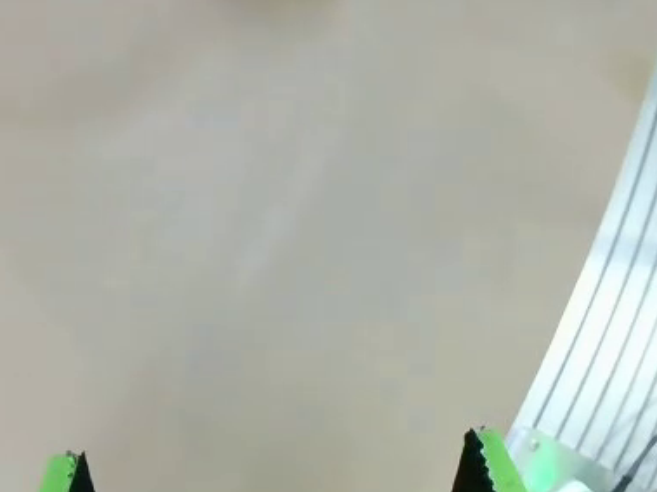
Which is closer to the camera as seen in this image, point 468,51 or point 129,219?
point 129,219

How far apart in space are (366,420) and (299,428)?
0.159 feet

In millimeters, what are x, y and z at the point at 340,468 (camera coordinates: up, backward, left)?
(-150, -408, -11)

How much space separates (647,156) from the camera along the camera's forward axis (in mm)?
559

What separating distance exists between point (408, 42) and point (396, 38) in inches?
0.41

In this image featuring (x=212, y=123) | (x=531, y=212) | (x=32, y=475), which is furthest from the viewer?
(x=531, y=212)

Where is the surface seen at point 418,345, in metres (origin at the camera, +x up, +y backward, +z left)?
(-0.070, -0.441, -0.065)

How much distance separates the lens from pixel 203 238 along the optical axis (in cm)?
40.5

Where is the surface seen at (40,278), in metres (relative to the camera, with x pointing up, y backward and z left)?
(-0.018, -0.367, 0.181)

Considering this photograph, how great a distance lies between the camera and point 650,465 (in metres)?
0.512

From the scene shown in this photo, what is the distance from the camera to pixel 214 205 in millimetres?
411

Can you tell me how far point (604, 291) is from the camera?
524 mm

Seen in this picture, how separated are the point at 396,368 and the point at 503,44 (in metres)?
0.292

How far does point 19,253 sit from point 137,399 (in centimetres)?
12.1

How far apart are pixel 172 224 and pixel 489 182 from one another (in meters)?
0.246

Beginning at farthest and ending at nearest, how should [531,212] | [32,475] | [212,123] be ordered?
1. [531,212]
2. [212,123]
3. [32,475]

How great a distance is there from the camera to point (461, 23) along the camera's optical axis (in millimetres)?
505

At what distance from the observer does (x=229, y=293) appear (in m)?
0.404

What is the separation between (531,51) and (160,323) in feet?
1.277

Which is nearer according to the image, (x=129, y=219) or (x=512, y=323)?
(x=129, y=219)

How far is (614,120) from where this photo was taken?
21.35 inches

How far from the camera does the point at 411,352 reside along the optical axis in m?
0.439

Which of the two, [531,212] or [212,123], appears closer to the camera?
[212,123]
